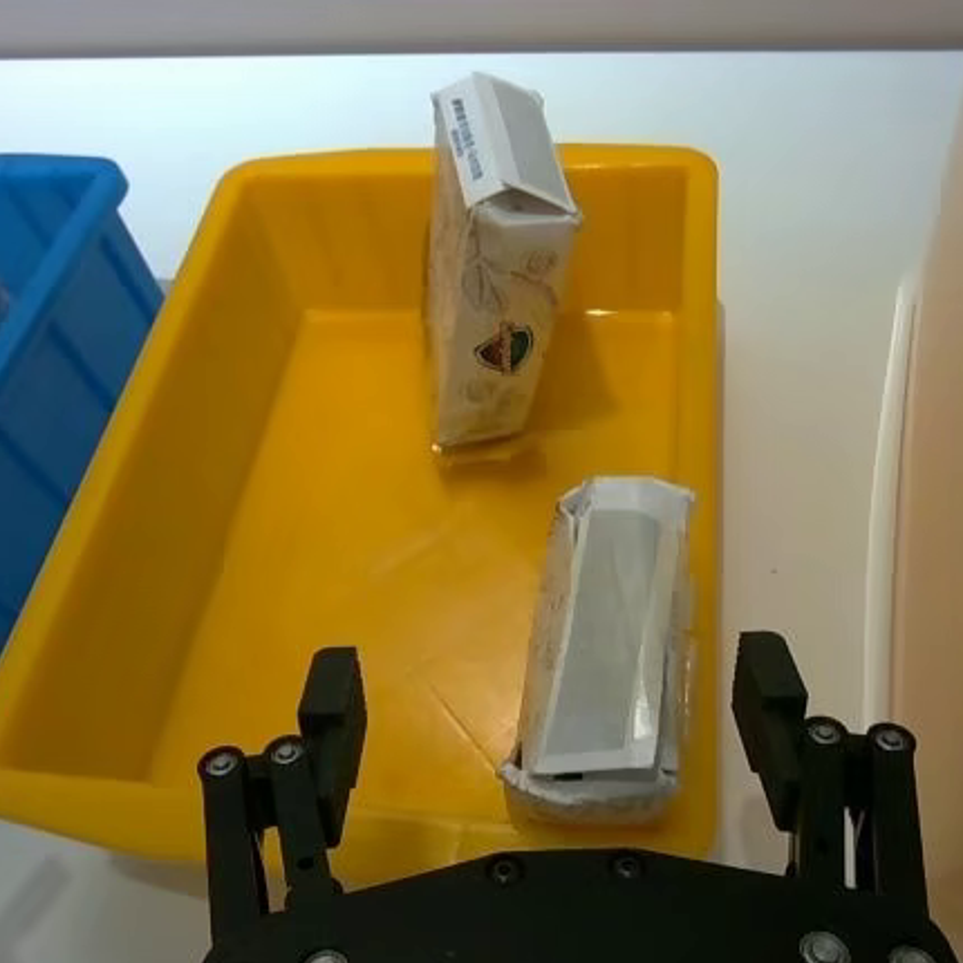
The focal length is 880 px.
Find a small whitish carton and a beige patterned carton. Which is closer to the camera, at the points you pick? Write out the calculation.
Small whitish carton: pixel (614, 641), depth ~ 16.7 cm
Beige patterned carton: pixel (491, 292), depth ~ 26.1 cm
Comparison: 16.7 < 26.1
Closer: small whitish carton
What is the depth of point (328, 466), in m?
0.331
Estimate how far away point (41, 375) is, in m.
0.306
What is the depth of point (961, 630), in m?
0.177
